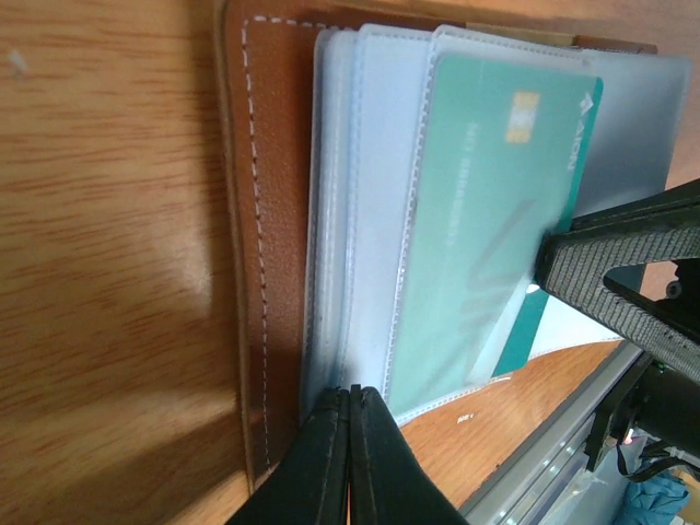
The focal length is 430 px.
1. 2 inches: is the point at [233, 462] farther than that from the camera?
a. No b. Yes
b. Yes
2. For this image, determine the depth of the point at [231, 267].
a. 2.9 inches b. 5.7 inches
a. 2.9 inches
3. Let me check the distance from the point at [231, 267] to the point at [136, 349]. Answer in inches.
0.8 inches.
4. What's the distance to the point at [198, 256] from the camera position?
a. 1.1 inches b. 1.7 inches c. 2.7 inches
c. 2.7 inches
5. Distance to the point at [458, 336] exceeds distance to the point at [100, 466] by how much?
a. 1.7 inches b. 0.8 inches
a. 1.7 inches
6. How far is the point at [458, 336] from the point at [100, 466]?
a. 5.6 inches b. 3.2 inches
b. 3.2 inches
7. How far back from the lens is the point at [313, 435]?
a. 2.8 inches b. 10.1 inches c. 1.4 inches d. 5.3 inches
a. 2.8 inches
